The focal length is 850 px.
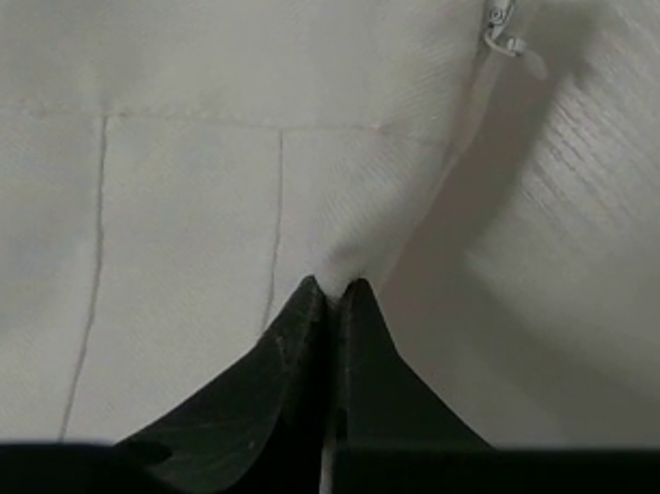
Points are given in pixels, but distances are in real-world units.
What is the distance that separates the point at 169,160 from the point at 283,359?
0.274 ft

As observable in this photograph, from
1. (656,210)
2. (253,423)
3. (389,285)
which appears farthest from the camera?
(389,285)

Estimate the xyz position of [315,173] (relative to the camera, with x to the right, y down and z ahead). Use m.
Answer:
(-0.002, -0.014, 0.158)

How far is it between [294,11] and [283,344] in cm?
7.7

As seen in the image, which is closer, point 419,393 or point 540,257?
point 419,393

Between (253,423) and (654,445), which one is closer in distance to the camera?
(253,423)

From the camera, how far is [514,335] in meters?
0.157

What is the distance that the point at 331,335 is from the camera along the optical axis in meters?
0.122

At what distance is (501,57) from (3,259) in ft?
0.397

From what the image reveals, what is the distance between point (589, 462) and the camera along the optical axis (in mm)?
34

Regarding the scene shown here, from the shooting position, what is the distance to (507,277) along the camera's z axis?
15.6 cm

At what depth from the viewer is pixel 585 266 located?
0.150 meters

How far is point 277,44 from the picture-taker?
16.4 cm

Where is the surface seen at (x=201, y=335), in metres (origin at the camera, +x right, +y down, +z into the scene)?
(-0.026, 0.018, 0.178)

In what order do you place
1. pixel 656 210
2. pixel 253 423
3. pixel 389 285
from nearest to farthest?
pixel 253 423
pixel 656 210
pixel 389 285

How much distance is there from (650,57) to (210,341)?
0.101 meters

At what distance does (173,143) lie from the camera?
176 millimetres

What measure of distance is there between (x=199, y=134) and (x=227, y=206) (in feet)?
0.052

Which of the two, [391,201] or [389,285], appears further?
[389,285]

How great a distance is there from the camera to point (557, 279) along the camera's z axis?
0.500 feet

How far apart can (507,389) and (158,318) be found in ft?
0.242

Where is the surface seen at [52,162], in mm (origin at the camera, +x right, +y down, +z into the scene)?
(-60, -19, 187)

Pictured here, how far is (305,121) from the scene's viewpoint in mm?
162
